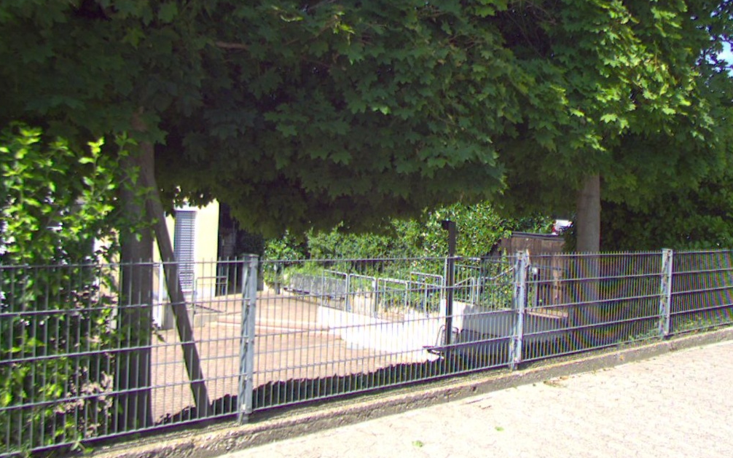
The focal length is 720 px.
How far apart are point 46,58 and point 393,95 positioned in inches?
82.7

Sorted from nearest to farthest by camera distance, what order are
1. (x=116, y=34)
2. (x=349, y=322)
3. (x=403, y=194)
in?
(x=116, y=34) < (x=403, y=194) < (x=349, y=322)

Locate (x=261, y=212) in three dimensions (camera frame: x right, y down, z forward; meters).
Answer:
(-0.94, -0.14, 6.41)

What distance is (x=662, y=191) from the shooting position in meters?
8.44

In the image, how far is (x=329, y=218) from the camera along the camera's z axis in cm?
694

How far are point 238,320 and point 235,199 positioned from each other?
41.4 feet

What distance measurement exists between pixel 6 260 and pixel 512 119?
3.72m

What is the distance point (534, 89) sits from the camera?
18.8 ft

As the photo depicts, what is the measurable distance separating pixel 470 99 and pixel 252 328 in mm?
13401

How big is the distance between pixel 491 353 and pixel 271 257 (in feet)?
35.8

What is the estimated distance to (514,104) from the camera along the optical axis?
5491 mm

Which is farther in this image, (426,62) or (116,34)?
(426,62)

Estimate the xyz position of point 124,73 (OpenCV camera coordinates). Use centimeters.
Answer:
(-131, -81, 386)

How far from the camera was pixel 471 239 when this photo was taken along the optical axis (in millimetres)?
17483

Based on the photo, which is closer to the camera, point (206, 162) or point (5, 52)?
point (5, 52)

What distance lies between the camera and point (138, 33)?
12.5 feet

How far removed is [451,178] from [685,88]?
3050 millimetres

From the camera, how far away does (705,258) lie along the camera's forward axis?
9314mm

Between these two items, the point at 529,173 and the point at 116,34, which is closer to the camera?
the point at 116,34

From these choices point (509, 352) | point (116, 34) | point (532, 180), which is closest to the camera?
point (116, 34)

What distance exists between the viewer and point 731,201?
9.38 metres

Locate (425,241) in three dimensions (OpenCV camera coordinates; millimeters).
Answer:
(1509, 313, 18989)

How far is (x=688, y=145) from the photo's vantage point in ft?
24.9
